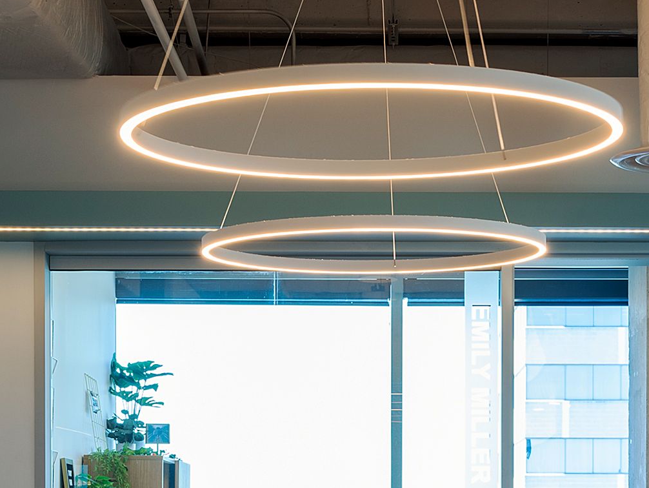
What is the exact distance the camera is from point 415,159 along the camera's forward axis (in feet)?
12.5

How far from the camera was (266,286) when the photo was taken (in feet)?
21.4

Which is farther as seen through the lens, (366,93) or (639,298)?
(639,298)

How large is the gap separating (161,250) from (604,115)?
150 inches

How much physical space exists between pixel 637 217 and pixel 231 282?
2.18 meters

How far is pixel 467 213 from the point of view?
602 centimetres

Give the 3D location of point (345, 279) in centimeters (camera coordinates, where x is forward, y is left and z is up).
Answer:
(653, -12, -19)

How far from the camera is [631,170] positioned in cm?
537

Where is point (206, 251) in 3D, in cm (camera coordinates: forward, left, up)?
(443, 44, -3)

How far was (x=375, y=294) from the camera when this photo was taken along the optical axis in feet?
21.4

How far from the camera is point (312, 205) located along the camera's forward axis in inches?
239

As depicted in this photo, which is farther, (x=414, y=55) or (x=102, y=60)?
(x=414, y=55)

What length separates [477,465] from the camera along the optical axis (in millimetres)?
6366

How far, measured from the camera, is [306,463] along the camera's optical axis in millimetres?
6395

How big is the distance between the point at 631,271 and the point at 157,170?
4.86m

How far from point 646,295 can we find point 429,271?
4.74 m

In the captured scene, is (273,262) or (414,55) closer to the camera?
(273,262)

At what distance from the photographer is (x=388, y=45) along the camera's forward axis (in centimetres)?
656

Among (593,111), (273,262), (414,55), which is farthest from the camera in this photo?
(414,55)

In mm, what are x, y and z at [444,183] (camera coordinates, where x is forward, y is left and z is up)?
(5992, -606, 307)

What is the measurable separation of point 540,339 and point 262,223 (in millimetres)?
6586

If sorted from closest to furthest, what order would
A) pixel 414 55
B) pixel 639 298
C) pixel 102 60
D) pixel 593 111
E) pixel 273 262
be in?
pixel 593 111
pixel 273 262
pixel 102 60
pixel 414 55
pixel 639 298

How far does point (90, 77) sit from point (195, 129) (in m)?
0.55
